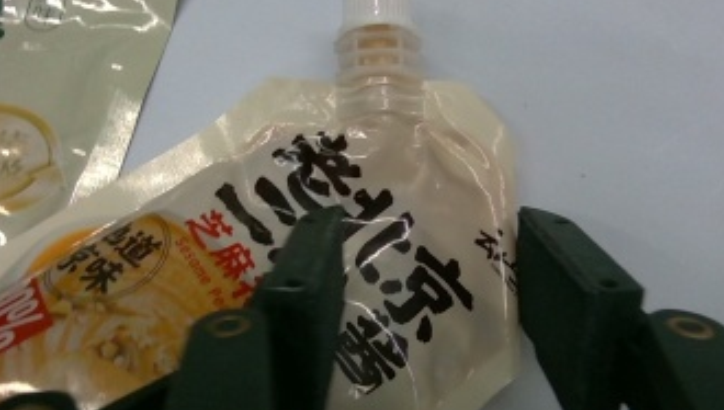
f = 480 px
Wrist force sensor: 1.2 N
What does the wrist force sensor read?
1.2 N
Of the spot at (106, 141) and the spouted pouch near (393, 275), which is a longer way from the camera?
the spot at (106, 141)
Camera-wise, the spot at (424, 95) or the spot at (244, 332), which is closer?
the spot at (244, 332)
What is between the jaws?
Part of a spouted pouch
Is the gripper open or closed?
Open, jaws apart
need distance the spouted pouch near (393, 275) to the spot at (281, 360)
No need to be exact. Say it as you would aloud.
one inch
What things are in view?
A spouted pouch with Chinese writing, part of a pale green packet, and dark gripper jaws over a pale surface.
